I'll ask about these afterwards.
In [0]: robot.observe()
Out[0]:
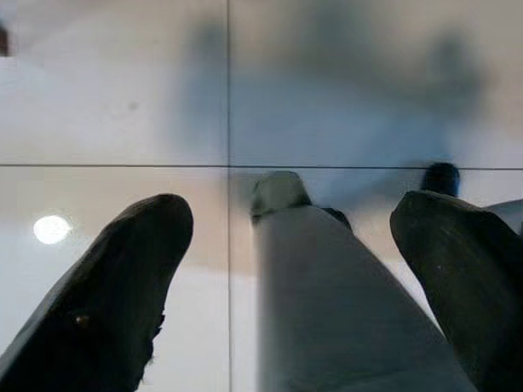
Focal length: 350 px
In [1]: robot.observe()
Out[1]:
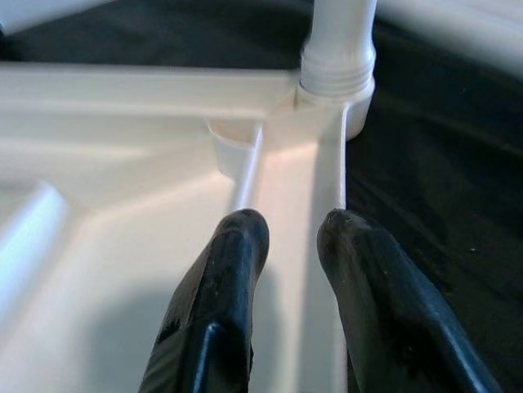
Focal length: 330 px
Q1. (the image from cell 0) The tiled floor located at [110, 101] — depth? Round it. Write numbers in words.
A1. fifty-six centimetres

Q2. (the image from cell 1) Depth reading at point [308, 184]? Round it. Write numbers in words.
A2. twenty centimetres

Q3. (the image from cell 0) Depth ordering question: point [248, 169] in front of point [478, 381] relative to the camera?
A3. no

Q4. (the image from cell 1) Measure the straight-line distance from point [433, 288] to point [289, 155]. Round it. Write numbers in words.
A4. sixteen centimetres

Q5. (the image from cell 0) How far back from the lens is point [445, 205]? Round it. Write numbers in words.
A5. eight centimetres

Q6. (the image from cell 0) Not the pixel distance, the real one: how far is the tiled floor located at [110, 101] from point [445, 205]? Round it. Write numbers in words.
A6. fifty-eight centimetres

